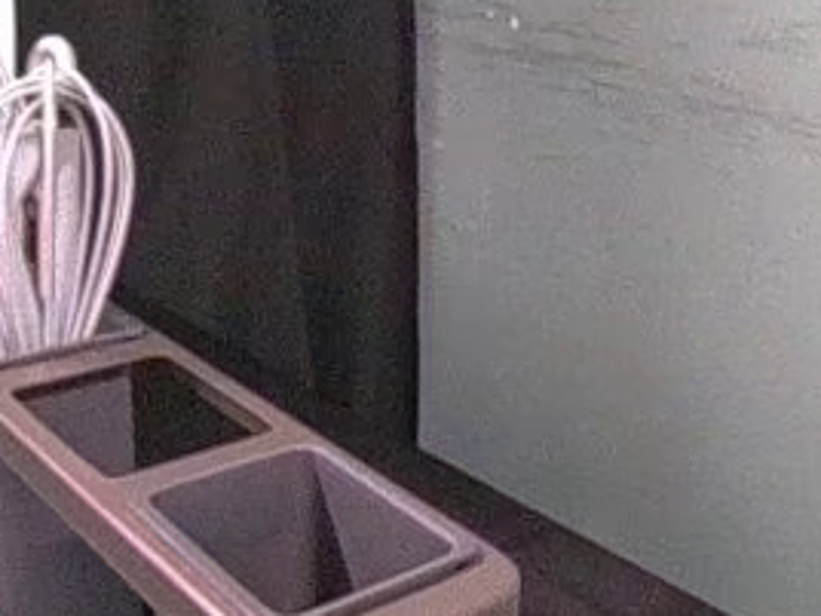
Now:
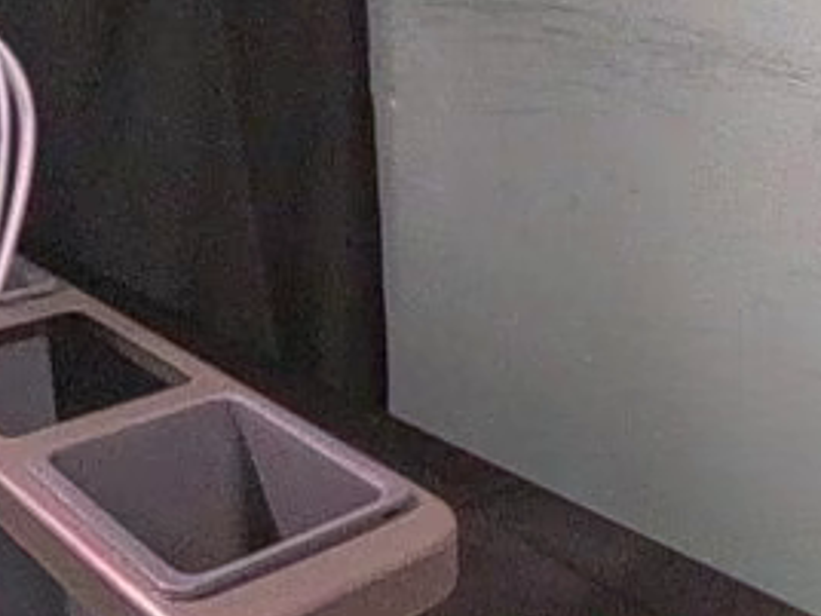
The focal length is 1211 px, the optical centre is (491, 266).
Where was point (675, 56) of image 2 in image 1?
[715, 114]
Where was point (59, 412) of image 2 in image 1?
[142, 448]
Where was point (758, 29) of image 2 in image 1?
[797, 92]
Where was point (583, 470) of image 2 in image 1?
[607, 510]
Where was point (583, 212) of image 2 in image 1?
[618, 260]
